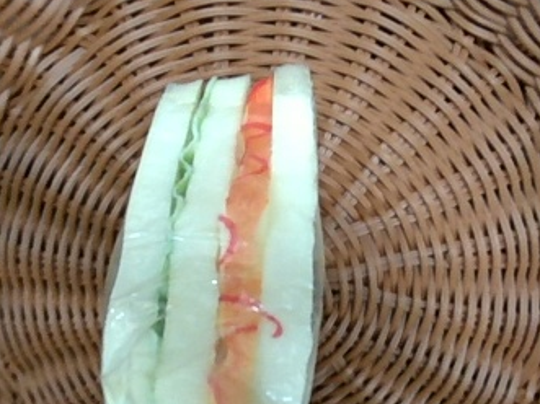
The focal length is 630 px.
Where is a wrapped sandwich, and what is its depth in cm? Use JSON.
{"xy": [214, 311], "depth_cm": 14.6}
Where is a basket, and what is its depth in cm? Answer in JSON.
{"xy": [508, 197], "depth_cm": 21.6}
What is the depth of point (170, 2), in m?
0.216
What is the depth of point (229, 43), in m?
0.214
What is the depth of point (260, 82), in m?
0.183
